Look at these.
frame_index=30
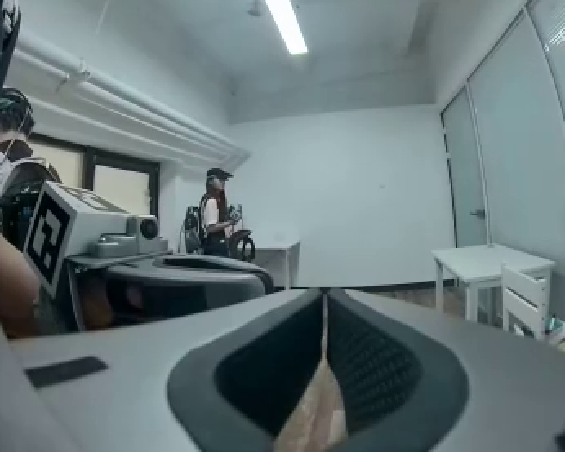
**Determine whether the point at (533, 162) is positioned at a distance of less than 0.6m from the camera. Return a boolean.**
false

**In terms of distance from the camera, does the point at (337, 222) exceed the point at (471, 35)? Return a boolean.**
true

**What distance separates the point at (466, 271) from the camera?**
1.33m

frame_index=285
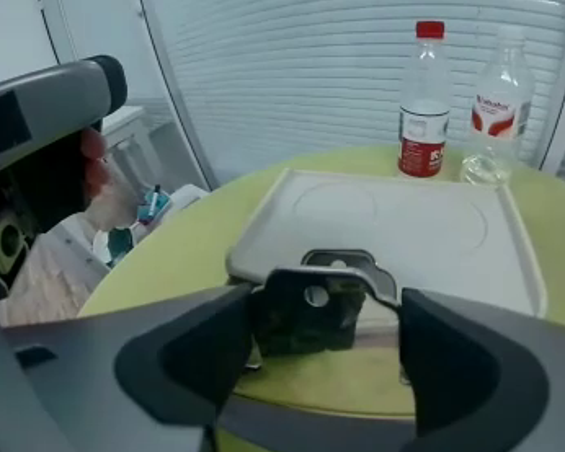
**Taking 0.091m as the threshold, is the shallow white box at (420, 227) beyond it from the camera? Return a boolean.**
true

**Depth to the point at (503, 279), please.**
0.15m

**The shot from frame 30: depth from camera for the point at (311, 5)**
2.09m

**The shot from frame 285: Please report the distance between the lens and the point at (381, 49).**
0.36m

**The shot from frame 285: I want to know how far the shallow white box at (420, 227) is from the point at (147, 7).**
1.01m

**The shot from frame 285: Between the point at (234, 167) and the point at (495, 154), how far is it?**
0.88m

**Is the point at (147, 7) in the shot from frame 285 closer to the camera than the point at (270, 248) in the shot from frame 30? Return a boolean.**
true

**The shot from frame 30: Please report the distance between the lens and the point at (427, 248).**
3.03m

